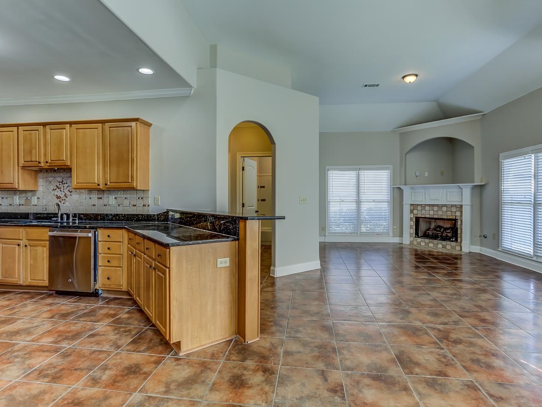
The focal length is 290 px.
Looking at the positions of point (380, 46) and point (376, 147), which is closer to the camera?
point (380, 46)

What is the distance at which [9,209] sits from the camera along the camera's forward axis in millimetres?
4308

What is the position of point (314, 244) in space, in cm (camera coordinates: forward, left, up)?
(482, -72, -68)

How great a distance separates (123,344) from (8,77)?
3453 mm

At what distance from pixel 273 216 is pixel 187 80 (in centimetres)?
215

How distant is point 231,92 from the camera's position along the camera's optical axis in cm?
391

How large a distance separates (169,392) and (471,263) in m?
5.51

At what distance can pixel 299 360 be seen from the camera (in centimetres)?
215

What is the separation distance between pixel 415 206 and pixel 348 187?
1.67 m

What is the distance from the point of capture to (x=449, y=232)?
6.78 m

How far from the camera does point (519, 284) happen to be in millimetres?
4076

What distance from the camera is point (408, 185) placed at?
731cm

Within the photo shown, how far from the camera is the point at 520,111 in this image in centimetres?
504

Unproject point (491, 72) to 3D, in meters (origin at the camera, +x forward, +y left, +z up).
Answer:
(4.90, -3.67, 2.18)

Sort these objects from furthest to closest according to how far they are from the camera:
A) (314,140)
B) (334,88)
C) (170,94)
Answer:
1. (334,88)
2. (314,140)
3. (170,94)

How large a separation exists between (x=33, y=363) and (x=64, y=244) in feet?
5.56

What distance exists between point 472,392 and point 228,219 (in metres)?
2.09

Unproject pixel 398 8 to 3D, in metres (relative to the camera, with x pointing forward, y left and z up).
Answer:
(3.39, -1.47, 2.26)

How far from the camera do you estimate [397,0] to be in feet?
10.7

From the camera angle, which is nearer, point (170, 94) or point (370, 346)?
point (370, 346)

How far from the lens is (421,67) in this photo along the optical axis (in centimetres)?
495

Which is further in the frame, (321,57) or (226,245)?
(321,57)

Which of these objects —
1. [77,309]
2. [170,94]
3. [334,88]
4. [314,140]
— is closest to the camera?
[77,309]
